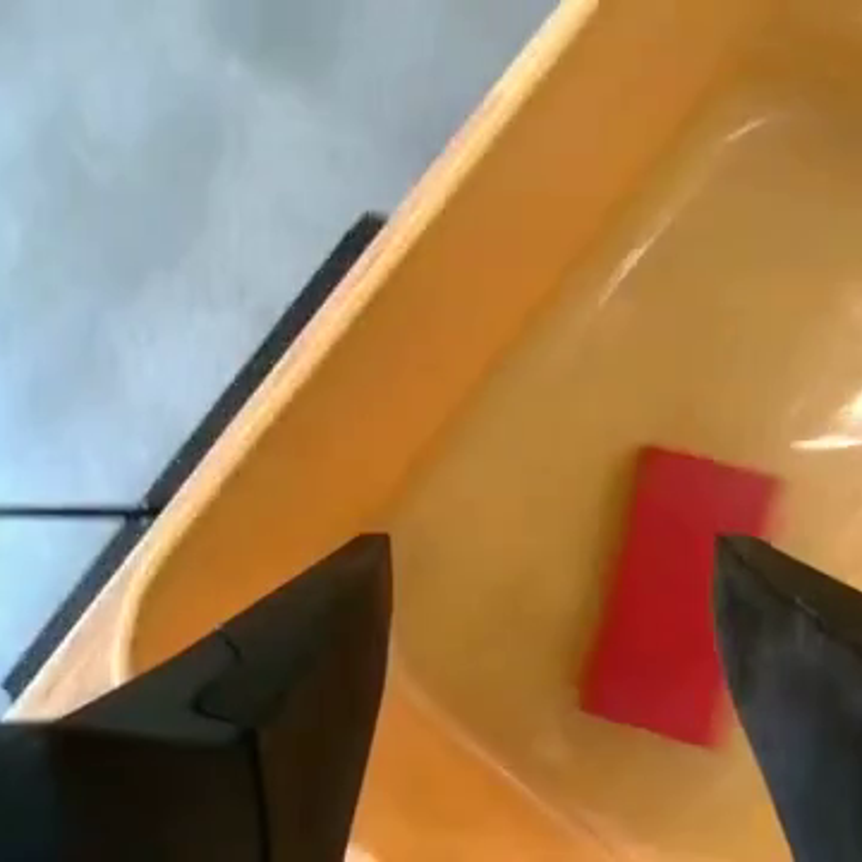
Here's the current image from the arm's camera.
### Work out how far the gripper fingertips are from the red bar. Round it.
7 centimetres

